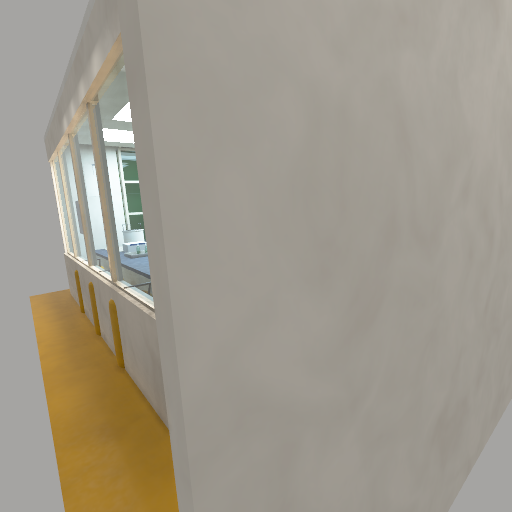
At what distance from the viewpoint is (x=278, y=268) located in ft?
1.94

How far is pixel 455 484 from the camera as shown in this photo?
5.036ft

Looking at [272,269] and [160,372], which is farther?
[160,372]

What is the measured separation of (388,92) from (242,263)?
630mm

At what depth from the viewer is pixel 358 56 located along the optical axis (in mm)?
685

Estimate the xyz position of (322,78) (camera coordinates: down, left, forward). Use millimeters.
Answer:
(-370, -139, 617)

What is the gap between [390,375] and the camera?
946 mm

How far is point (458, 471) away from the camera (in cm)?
154.7

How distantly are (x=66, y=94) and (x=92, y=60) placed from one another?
52.49 inches

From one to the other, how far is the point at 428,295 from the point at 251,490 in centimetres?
86.0

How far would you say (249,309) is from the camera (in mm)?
554

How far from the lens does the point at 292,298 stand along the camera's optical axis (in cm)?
62.4

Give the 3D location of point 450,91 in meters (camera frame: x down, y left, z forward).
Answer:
(-0.569, -0.673, 1.024)

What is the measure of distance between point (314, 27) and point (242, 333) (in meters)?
0.61

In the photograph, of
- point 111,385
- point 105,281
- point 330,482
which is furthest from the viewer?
point 105,281

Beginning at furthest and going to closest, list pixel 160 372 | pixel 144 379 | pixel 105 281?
1. pixel 105 281
2. pixel 144 379
3. pixel 160 372

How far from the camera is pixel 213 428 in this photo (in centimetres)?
52.8

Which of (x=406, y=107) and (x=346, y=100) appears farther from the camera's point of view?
(x=406, y=107)

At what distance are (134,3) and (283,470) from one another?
2.902ft

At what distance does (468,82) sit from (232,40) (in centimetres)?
110.1

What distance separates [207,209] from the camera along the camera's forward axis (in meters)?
0.48

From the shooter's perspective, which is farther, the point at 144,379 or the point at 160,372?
the point at 144,379

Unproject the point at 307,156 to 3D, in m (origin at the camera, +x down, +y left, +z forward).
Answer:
(-0.205, -0.106, 0.611)
